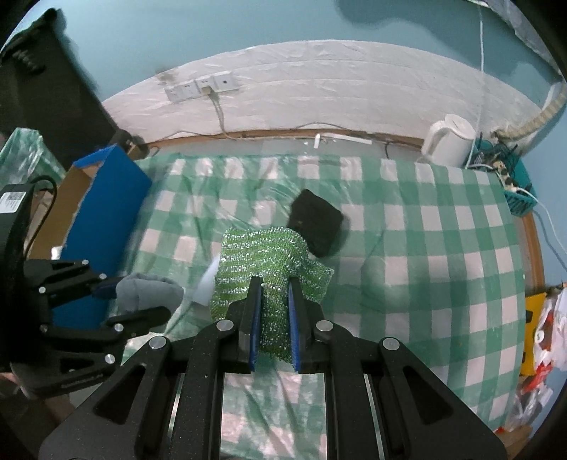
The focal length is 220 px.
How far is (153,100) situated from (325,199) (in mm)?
997

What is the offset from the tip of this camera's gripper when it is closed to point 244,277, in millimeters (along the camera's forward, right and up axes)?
(4, -19, 7)

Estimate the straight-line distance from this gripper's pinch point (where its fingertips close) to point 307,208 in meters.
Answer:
0.126

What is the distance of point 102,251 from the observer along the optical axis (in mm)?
266

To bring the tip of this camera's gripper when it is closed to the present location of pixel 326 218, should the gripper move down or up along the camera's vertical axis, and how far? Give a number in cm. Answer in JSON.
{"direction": "up", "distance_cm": 4.8}

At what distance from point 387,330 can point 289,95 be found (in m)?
0.791

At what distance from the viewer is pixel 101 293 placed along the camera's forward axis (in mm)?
136

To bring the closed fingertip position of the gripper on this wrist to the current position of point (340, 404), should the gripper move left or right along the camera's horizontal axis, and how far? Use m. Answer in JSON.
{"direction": "right", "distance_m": 0.017}

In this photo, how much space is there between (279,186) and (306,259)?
183 mm

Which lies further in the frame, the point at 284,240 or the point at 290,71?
the point at 290,71

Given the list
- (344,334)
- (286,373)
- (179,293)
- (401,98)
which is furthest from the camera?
(401,98)

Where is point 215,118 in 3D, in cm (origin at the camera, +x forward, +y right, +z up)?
(86.3, -26.1, 49.6)

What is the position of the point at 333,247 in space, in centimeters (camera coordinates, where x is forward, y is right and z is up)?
(25.7, 7.2, -2.2)

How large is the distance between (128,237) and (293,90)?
71.1 cm

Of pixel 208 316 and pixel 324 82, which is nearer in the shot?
pixel 208 316

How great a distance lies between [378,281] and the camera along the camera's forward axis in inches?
9.02

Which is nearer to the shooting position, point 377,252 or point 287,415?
point 287,415

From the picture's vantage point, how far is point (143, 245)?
28.2 cm

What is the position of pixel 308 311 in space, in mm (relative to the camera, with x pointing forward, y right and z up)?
(91, 15, -36)

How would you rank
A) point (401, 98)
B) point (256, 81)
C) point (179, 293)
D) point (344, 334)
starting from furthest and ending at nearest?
point (256, 81)
point (401, 98)
point (179, 293)
point (344, 334)

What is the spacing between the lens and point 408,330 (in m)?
0.193

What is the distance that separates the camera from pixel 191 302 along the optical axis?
0.825 feet

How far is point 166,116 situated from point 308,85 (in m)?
0.693

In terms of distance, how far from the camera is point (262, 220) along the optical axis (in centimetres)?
28.7

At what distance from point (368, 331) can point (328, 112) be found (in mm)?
774

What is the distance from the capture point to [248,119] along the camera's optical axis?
33.45 inches

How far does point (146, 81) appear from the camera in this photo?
68.2cm
